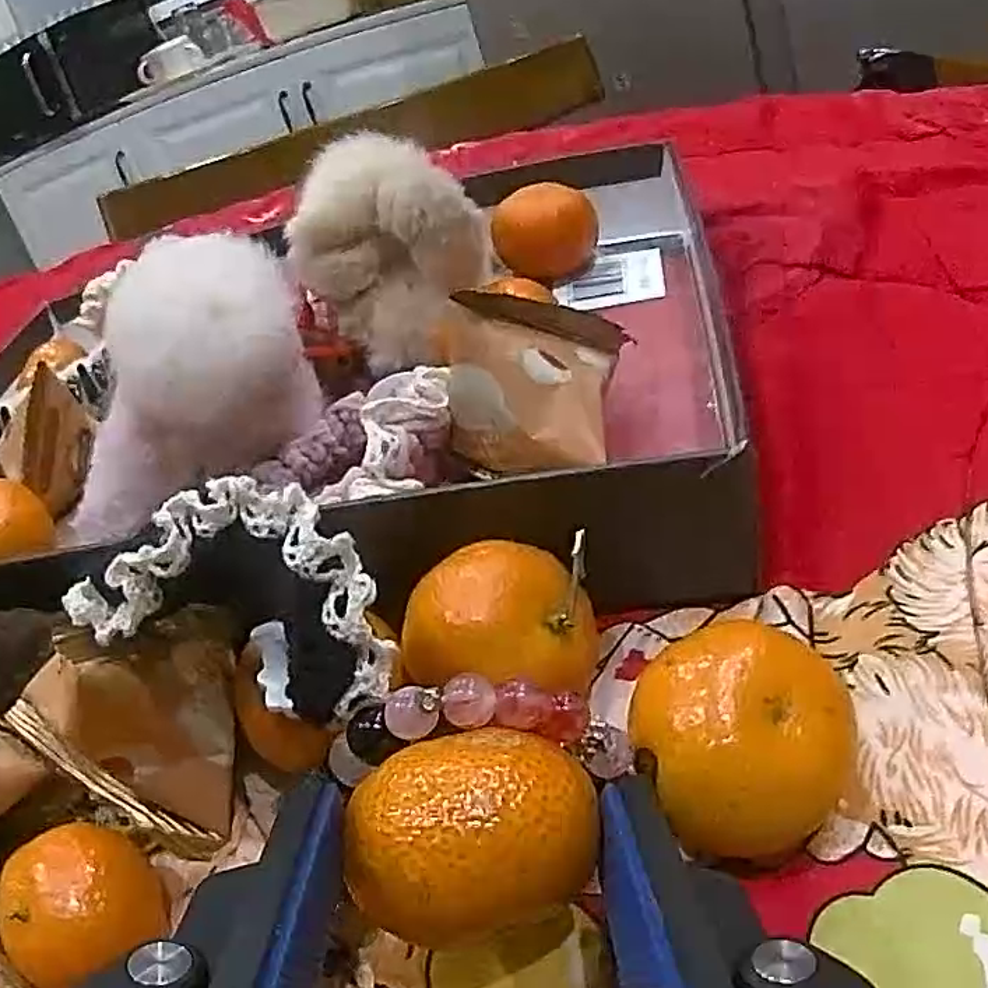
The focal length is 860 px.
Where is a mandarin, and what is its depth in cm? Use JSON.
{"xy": [473, 833], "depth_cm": 10.9}
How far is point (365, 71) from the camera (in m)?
1.498
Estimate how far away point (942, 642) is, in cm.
15.6
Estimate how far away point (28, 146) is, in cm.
170.1
